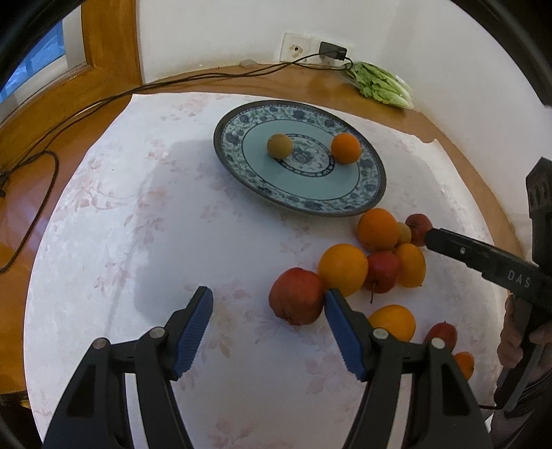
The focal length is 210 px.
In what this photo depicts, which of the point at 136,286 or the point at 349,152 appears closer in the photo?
the point at 136,286

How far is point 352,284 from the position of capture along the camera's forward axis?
122mm

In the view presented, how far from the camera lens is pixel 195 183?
16.6 cm

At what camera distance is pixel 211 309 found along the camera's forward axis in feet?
0.381

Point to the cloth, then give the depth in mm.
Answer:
(166, 221), 145 mm

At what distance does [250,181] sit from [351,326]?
126mm

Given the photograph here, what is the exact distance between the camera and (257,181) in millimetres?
168

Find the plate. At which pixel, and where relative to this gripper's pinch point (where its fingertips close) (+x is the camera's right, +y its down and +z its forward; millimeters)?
[366, 193], offset (92, -74, 49)

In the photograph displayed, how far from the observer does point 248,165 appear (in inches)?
6.98

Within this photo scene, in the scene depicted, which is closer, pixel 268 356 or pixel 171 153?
pixel 268 356

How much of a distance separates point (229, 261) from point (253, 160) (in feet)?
0.313

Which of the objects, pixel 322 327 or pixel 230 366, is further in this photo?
pixel 322 327

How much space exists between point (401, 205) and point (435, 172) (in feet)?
0.525

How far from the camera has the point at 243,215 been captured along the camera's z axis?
6.25 inches

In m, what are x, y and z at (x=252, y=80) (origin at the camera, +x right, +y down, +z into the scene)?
(-0.028, -0.290, 0.319)

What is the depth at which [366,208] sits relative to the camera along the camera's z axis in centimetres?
15.9

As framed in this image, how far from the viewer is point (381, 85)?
0.362 m

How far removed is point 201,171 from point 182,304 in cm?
11.2

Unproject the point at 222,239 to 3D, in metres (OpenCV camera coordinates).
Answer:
(-0.031, 0.002, 0.147)
